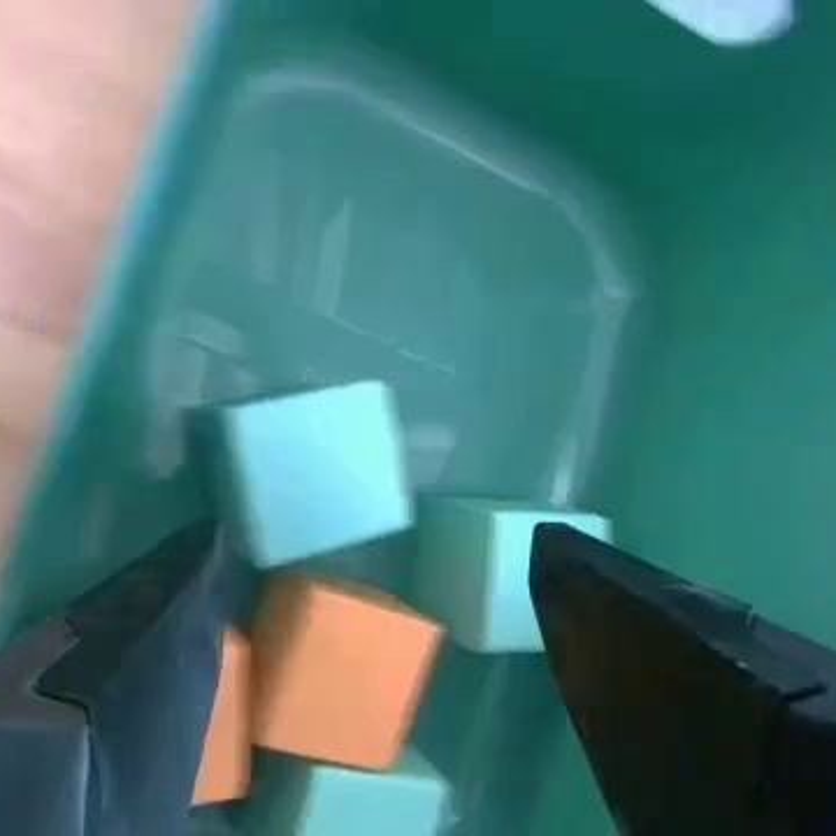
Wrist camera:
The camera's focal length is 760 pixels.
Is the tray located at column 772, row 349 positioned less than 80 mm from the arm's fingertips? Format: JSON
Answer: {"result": false}
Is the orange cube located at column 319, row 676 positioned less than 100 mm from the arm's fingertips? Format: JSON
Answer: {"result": true}
